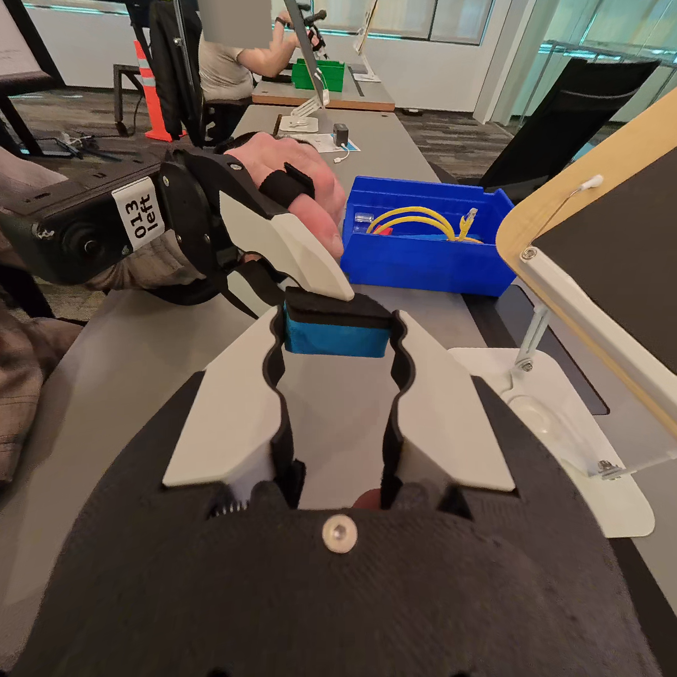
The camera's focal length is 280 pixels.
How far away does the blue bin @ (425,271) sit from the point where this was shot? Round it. About 46 centimeters from the camera.
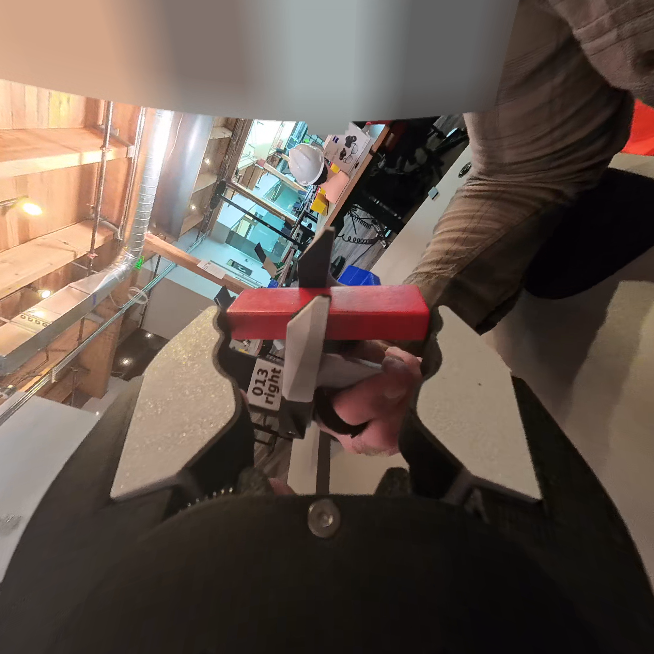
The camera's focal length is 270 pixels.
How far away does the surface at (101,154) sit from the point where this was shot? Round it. About 286 centimeters from the camera.
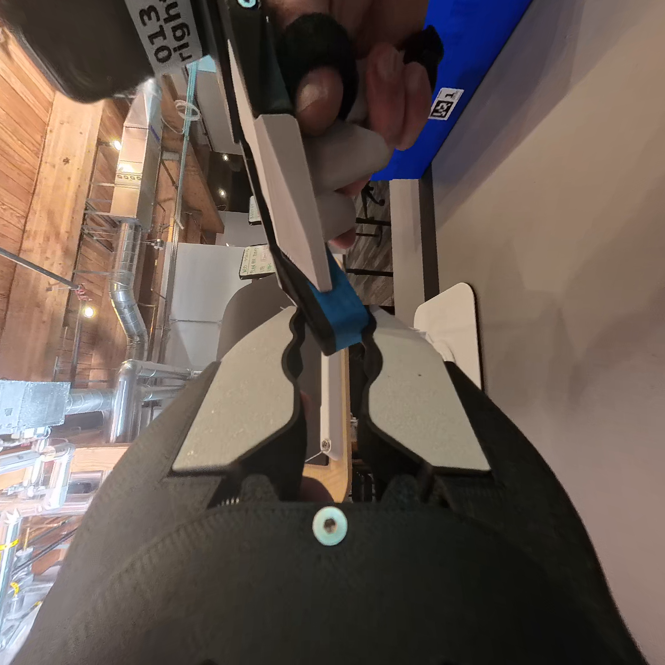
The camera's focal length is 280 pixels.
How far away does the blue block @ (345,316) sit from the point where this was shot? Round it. About 11 centimeters from the camera.
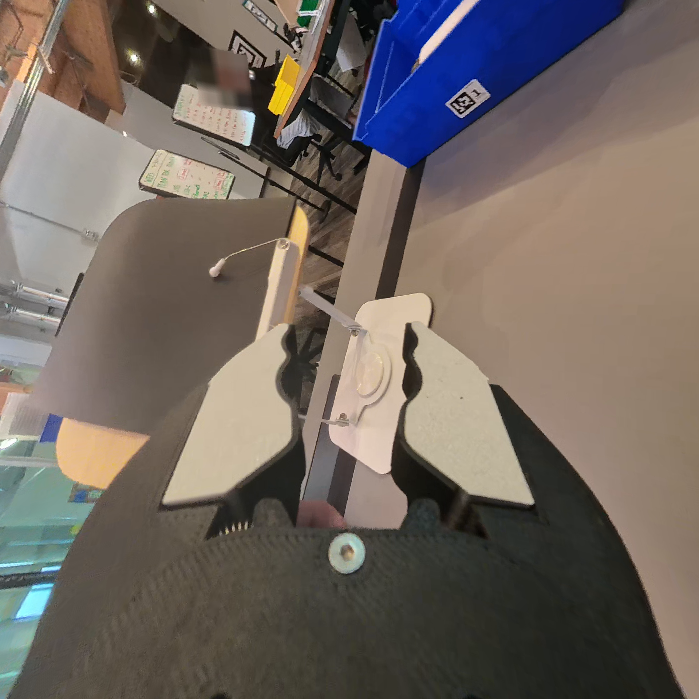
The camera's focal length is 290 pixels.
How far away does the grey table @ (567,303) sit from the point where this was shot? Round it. About 23 centimeters from the camera.
